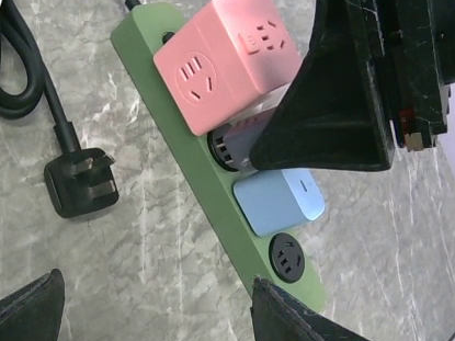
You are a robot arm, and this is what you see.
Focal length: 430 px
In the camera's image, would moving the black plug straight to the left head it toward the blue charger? no
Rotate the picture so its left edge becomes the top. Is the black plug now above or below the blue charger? above
